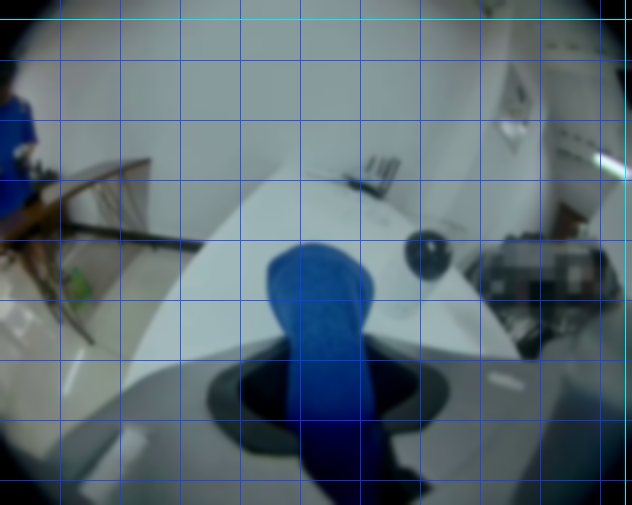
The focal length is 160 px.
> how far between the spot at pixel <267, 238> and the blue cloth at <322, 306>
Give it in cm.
around 20.4 cm
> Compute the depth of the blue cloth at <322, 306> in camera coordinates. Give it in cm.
around 9.3 cm
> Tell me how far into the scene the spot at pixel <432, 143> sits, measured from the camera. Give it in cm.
around 82.2 cm
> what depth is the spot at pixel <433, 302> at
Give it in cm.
around 24.2 cm
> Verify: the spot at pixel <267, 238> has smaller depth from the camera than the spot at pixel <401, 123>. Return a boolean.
true
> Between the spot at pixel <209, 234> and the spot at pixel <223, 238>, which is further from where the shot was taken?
the spot at pixel <209, 234>
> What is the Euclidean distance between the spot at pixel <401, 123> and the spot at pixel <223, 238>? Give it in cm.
around 113.8 cm
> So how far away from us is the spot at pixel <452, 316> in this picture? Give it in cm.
around 22.2 cm
